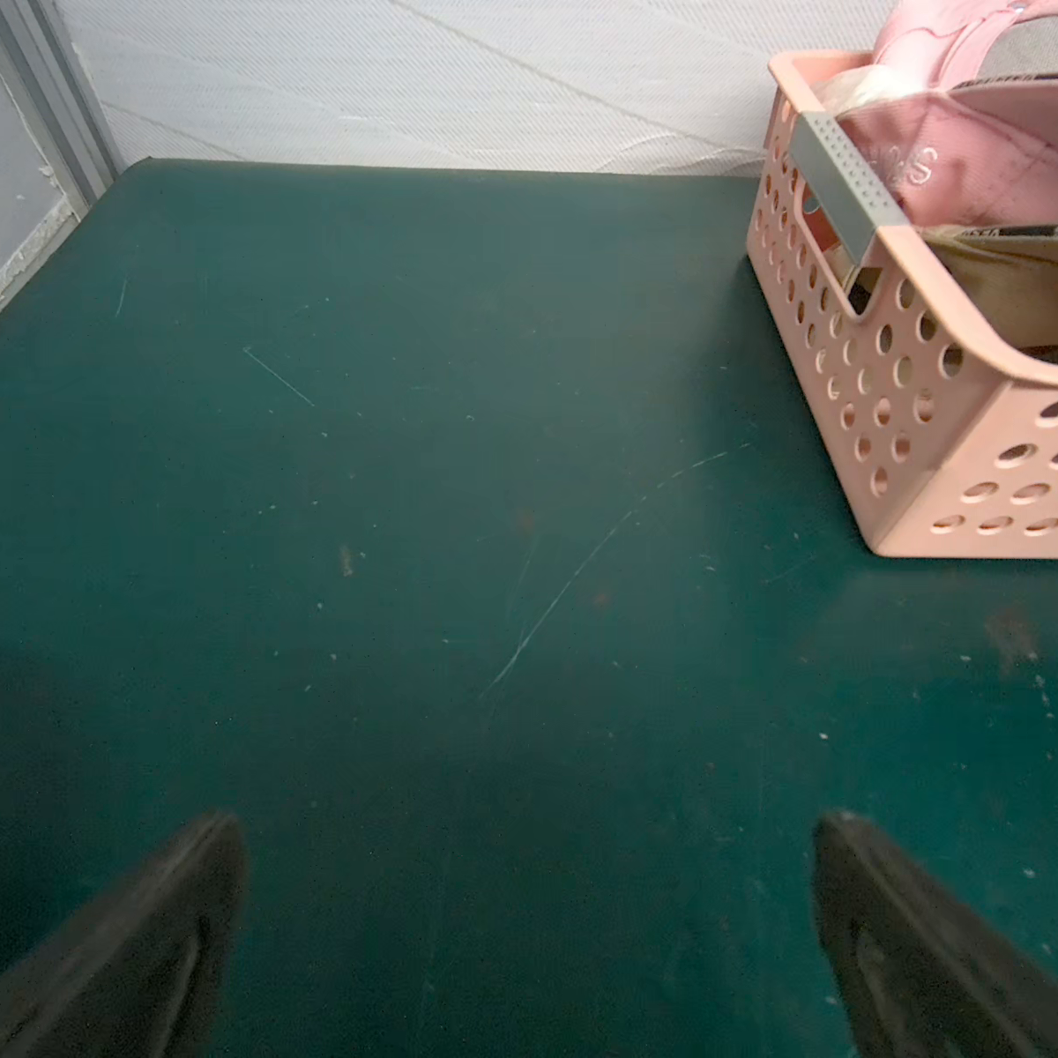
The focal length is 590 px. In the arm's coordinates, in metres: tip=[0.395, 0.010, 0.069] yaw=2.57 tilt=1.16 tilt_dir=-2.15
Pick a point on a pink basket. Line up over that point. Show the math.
Pink basket: pixel (994, 453)
Where the gripper would land: (520, 909)
Offset right in the image ≈ 0.129 m
Offset up in the image ≈ 0.092 m
Image right, in the arm's axes = (cos(yaw), sin(yaw)) = (cos(2.57), sin(2.57)) = (-0.841, 0.541)
Image up, in the arm's axes = (-sin(yaw), cos(yaw)) = (-0.541, -0.841)
Move = offset right · image right + offset up · image up = 0.129 · (-0.841, 0.541) + 0.092 · (-0.541, -0.841) = (-0.158, -0.008) m
Goal = tip + move = (0.395, 0.010) + (-0.158, -0.008) = (0.237, 0.002) m
Length of the move = √((-0.158)² + (-0.008)²) = 0.158 m
Already lined up (within 0.02 m)? 0.158 ≥ 0.02, so no
